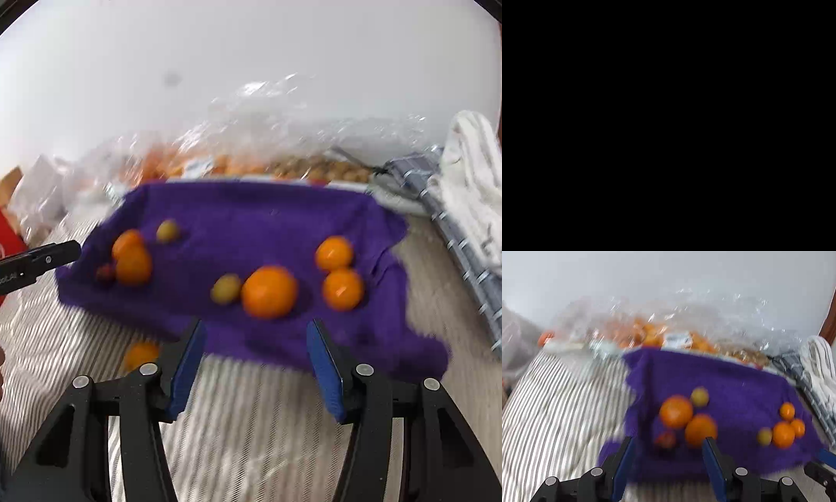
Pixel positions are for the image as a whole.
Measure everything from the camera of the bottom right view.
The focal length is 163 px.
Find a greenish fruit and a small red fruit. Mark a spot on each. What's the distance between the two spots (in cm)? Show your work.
Greenish fruit: at (700, 397), depth ≈ 22.9 cm
Small red fruit: at (665, 439), depth ≈ 17.4 cm
Gap in the image plane ≈ 6.7 cm
Depth gap = 22.9 − 17.4 = 5.5 cm
Straight-line distance = √(gap in the image plane² + depth gap²) = √(6.7² + 5.5²) = 8.7 cm
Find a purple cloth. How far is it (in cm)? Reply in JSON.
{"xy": [724, 379], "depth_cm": 29.6}
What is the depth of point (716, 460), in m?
0.085
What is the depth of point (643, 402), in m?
0.183
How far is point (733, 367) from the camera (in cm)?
29.6
